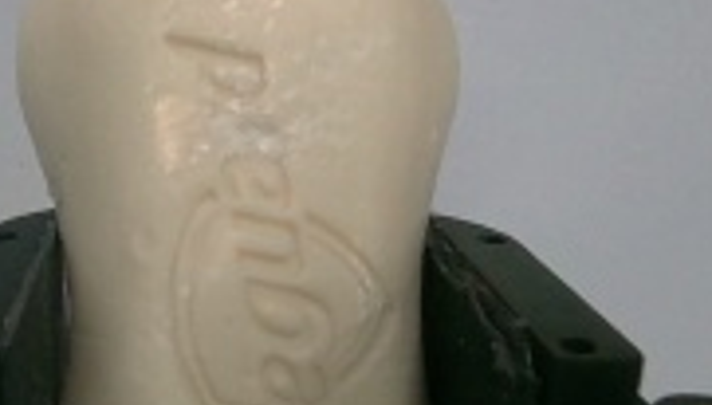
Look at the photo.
- farther of the spot at pixel (536, 92) and the spot at pixel (88, 230): spot at pixel (536, 92)
- closest between the spot at pixel (576, 17) and the spot at pixel (509, 340): spot at pixel (509, 340)
- camera depth of the spot at pixel (324, 233) (cm): 9.1
- camera range to the spot at pixel (572, 395) (cm): 7.8
- measured depth of the spot at pixel (84, 320) (cm): 8.8
